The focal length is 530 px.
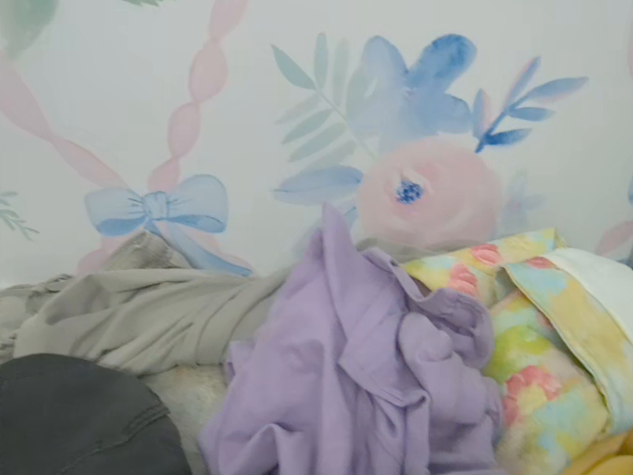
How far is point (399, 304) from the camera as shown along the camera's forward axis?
0.37 meters

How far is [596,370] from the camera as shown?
331mm

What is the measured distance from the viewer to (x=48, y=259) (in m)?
0.57

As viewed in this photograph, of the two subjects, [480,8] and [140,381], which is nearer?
[140,381]

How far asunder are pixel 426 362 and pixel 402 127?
0.25 m

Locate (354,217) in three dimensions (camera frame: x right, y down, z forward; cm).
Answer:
(3.7, -1.6, 54.5)

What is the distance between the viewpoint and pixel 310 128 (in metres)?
0.50

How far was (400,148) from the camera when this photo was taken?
1.671 ft

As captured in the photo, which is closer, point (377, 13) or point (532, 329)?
point (532, 329)

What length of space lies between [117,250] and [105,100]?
146 mm

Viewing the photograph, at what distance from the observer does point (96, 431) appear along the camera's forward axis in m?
0.35

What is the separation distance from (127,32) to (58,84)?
7.8cm

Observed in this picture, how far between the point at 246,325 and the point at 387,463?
0.20 m

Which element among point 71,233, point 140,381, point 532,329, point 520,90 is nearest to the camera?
point 532,329

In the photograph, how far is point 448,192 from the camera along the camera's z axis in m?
0.53

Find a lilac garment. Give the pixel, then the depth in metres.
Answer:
(359, 413), 0.315 metres

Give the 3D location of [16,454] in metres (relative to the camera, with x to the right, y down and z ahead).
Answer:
(-0.213, 0.145, 0.364)

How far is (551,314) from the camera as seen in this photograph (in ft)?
1.21
